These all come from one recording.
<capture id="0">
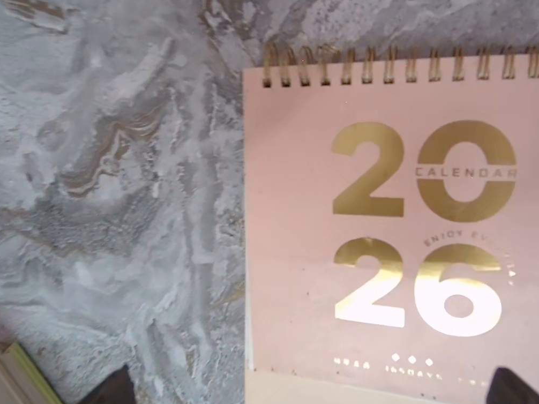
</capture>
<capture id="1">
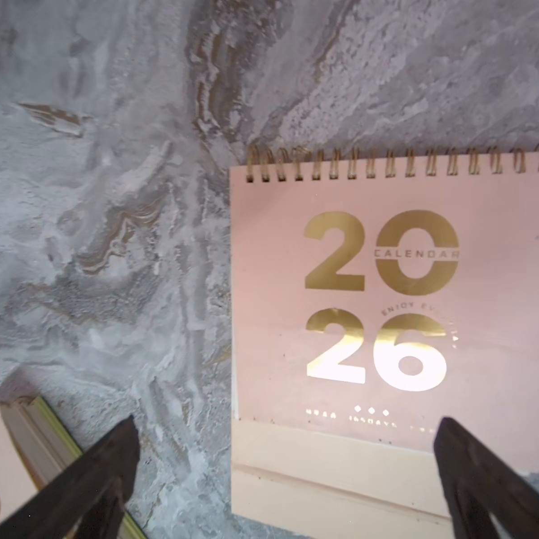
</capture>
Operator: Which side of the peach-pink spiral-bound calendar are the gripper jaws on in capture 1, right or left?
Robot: Left.
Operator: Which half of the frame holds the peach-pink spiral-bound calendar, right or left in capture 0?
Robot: Right.
